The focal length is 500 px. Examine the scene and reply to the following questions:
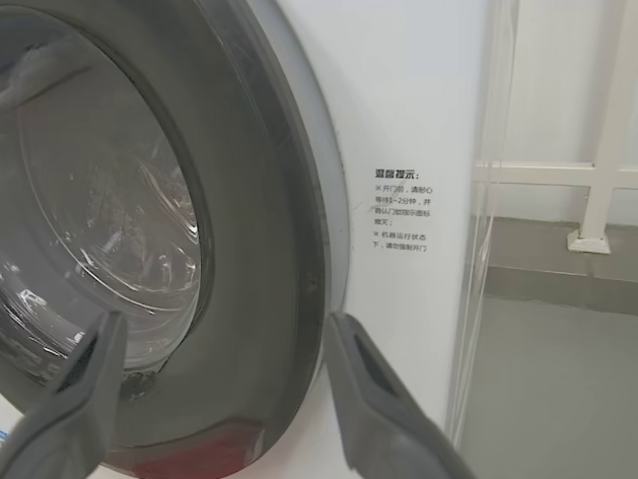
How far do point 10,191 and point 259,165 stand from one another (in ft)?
0.99

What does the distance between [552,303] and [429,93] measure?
818mm

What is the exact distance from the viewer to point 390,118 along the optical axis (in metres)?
0.25

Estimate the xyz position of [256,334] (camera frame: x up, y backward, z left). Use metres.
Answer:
(-0.056, -0.290, 0.037)

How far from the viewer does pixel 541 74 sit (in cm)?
92.1

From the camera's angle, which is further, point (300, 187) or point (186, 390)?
point (186, 390)

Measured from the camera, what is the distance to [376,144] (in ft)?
0.83

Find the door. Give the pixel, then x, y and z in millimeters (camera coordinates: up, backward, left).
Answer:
[88, 215], at (20, -394, 194)

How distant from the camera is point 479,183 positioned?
10.50 inches

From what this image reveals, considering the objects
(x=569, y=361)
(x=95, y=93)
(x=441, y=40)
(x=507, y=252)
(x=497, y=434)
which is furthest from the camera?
(x=507, y=252)

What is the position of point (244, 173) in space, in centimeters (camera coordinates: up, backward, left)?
(3.3, -24.5, 3.6)

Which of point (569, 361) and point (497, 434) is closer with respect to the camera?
point (497, 434)

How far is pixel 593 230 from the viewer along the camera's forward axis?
97.4 cm

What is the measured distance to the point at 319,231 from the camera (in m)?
0.25

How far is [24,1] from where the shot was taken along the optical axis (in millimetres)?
268

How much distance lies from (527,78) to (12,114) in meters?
0.83

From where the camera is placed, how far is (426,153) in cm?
24.9

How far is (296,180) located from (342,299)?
86mm
